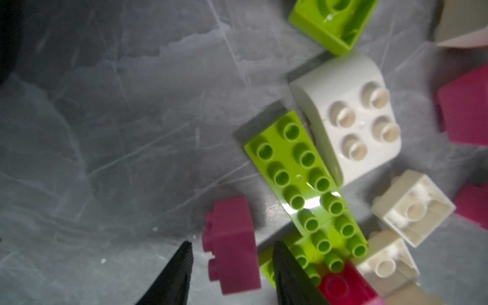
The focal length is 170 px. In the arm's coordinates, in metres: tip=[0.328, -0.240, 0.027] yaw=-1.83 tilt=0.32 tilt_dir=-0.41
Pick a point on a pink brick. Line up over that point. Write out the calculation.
Pink brick: at (232, 245)
Where the gripper would land: (233, 252)
Offset right in the picture ≈ -0.001 m
Offset up in the picture ≈ 0.013 m
Picture right, in the arm's axes = (cos(yaw), sin(yaw)) = (cos(-1.83), sin(-1.83)) = (-0.256, -0.967)
Picture up, in the arm's axes = (-sin(yaw), cos(yaw)) = (0.967, -0.256)
Move = offset right × picture right + offset up × picture up = -0.001 × (-0.256, -0.967) + 0.013 × (0.967, -0.256) = (0.013, -0.002) m
New position = tip + move = (0.328, -0.240) + (0.013, -0.002) = (0.341, -0.242) m
Distance to move = √(0.013² + (-0.002)²) = 0.013 m
Lined up before the move (within 0.02 m)? 0.013 < 0.02, so yes
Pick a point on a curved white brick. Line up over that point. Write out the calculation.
Curved white brick: at (346, 116)
Where the gripper would land: (233, 252)
Offset right in the picture ≈ 0.052 m
Offset up in the picture ≈ 0.069 m
Picture right, in the arm's axes = (cos(yaw), sin(yaw)) = (cos(-1.83), sin(-1.83)) = (-0.256, -0.967)
Picture up, in the arm's axes = (-sin(yaw), cos(yaw)) = (0.967, -0.256)
Move = offset right × picture right + offset up × picture up = 0.052 × (-0.256, -0.967) + 0.069 × (0.967, -0.256) = (0.053, -0.068) m
New position = tip + move = (0.328, -0.240) + (0.053, -0.068) = (0.381, -0.308) m
Distance to move = √(0.053² + (-0.068)²) = 0.086 m
Lined up before the move (within 0.02 m)? 0.086 ≥ 0.02, so no
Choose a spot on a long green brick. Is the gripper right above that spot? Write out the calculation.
Long green brick: at (304, 174)
Where the gripper would land: (233, 252)
Offset right in the picture ≈ 0.039 m
Offset up in the picture ≈ 0.040 m
Picture right, in the arm's axes = (cos(yaw), sin(yaw)) = (cos(-1.83), sin(-1.83)) = (-0.256, -0.967)
Picture up, in the arm's axes = (-sin(yaw), cos(yaw)) = (0.967, -0.256)
Move = offset right × picture right + offset up × picture up = 0.039 × (-0.256, -0.967) + 0.040 × (0.967, -0.256) = (0.029, -0.048) m
New position = tip + move = (0.328, -0.240) + (0.029, -0.048) = (0.357, -0.288) m
Distance to move = √(0.029² + (-0.048)²) = 0.056 m
Lined up (within 0.02 m)? 0.056 ≥ 0.02, so no
